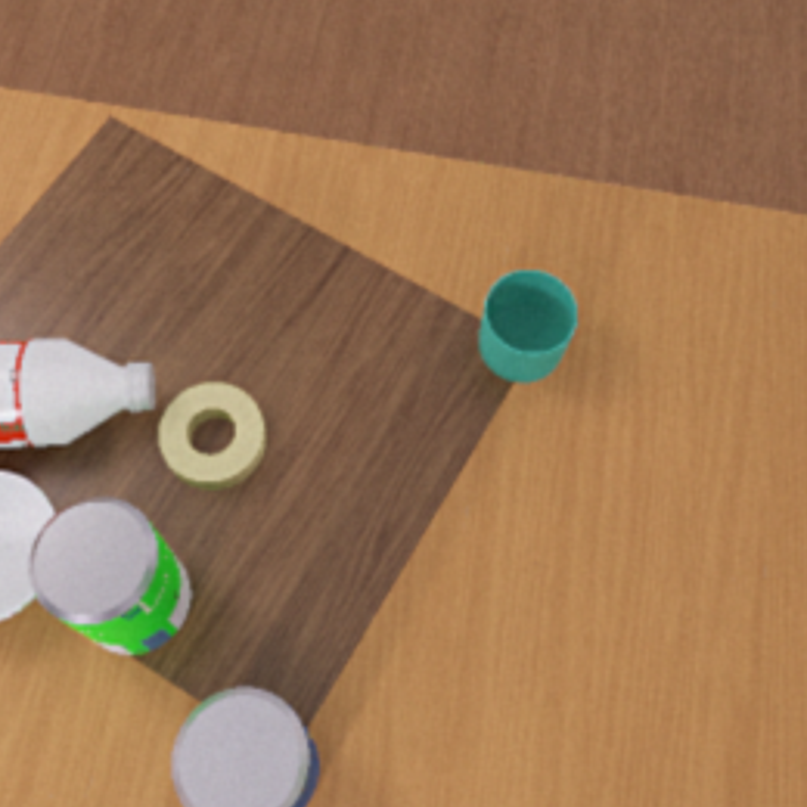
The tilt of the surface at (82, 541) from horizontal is 0 degrees.
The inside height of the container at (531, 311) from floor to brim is 0.050 m.
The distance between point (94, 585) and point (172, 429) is 0.156 m.
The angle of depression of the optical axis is 70 degrees.
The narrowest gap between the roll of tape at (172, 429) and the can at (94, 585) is 0.044 m.
